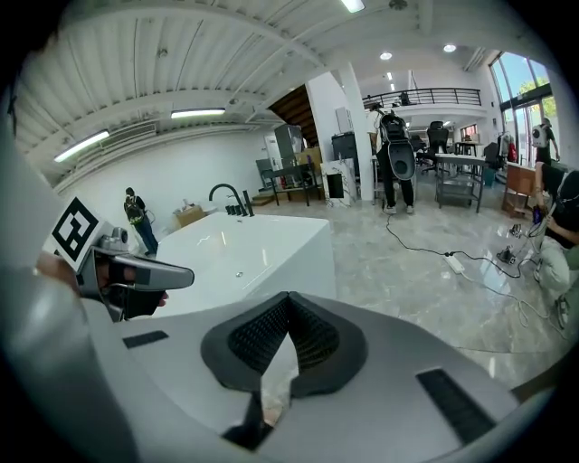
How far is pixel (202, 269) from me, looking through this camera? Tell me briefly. Somewhere near 19.1 inches.
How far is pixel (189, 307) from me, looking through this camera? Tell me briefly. Somewhere near 11.9 inches.
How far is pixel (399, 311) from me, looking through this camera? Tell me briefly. Somewhere near 24.1 inches.
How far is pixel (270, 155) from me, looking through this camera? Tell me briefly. Somewhere near 193.7 inches.
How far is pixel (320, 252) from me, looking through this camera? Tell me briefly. Somewhere near 22.8 inches.
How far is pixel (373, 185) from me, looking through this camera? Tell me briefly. Somewhere near 85.5 inches.
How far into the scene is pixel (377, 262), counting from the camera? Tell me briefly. Its depth is about 39.8 inches.
